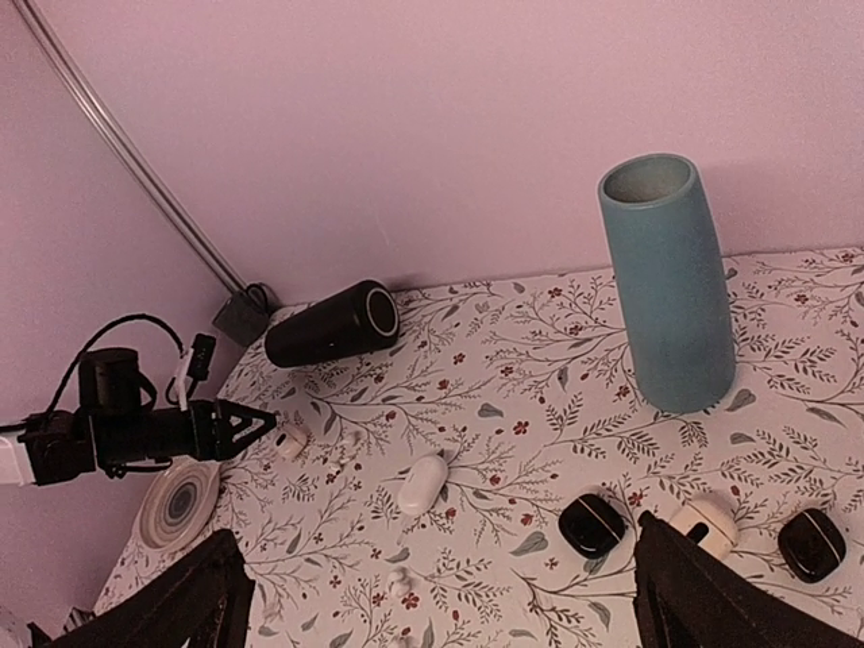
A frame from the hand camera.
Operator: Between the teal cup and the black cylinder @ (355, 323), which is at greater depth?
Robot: black cylinder
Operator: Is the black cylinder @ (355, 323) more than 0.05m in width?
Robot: Yes.
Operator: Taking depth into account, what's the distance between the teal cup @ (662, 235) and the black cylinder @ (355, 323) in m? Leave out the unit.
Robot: 0.413
